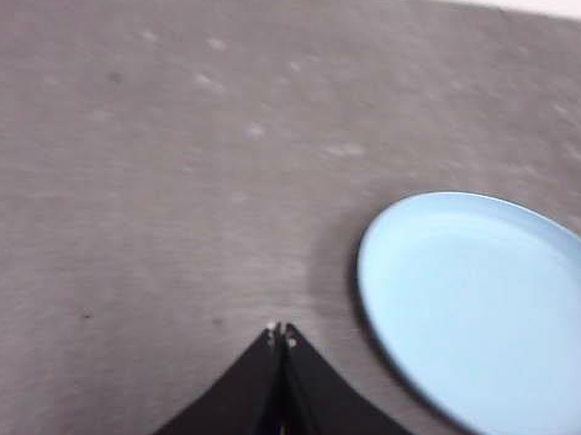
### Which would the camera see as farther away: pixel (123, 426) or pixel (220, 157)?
pixel (220, 157)

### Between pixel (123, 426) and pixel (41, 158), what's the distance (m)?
0.209 m

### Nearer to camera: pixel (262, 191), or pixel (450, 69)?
pixel (262, 191)

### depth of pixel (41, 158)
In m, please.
0.391 m

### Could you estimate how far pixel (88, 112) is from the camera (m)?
0.440 m

